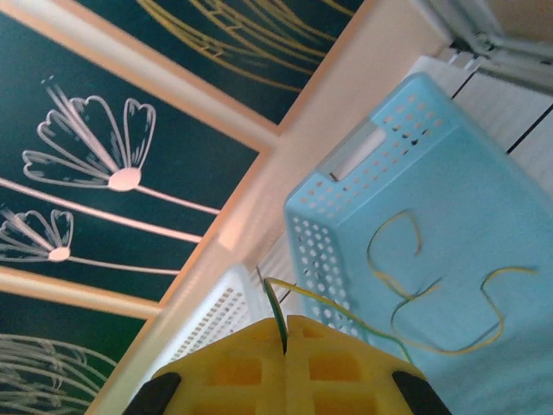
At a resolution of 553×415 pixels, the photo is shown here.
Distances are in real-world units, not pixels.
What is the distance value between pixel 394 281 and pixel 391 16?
311mm

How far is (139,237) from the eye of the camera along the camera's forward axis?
485 mm

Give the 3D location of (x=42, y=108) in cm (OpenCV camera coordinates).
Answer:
(-25.1, -11.0, 36.3)

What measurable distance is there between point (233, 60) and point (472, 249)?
31.5 centimetres

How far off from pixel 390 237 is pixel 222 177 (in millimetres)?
233

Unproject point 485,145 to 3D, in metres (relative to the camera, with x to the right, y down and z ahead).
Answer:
(0.149, -0.047, 0.241)

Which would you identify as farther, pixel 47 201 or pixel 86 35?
pixel 47 201

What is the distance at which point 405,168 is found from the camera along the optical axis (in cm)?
38.0

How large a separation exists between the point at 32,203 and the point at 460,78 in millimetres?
529

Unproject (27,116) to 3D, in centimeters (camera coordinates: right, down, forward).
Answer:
(-26.8, -10.2, 36.3)

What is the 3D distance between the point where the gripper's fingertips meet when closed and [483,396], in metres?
0.240

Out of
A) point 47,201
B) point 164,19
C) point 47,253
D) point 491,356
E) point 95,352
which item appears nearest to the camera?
point 491,356

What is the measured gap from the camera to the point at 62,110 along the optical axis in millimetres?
369

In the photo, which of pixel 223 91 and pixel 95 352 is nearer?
pixel 223 91

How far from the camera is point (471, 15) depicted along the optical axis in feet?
1.265

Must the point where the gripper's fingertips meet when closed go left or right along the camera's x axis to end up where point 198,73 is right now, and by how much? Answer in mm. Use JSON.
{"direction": "left", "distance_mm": 90}

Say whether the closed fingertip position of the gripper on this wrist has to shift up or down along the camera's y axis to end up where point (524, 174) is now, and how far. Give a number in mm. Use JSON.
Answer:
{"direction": "up", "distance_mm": 58}

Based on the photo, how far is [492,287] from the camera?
0.272 meters

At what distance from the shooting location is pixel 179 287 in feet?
1.829

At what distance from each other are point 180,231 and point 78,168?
0.512ft

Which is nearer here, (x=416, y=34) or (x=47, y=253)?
(x=416, y=34)

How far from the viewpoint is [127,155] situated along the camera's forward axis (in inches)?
16.34

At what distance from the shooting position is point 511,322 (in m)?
0.254

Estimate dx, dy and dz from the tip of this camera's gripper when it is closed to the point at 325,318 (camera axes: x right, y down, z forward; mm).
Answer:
(46, 71, 241)

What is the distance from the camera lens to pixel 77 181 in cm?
41.7

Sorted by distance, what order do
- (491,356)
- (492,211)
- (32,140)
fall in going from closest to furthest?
1. (491,356)
2. (492,211)
3. (32,140)

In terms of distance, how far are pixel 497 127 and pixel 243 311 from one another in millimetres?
360
